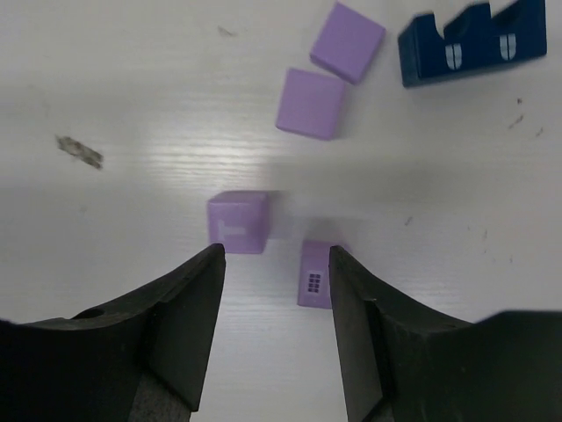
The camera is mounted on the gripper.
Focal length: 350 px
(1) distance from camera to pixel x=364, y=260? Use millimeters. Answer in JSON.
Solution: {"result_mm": 212}
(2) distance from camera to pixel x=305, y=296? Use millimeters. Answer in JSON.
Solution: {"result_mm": 188}
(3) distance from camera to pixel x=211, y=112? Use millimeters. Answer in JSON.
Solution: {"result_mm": 202}
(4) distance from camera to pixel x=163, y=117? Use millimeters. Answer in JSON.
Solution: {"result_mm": 204}
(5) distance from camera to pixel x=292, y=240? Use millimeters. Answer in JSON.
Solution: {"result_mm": 213}
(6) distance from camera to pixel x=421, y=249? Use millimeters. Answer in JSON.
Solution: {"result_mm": 209}
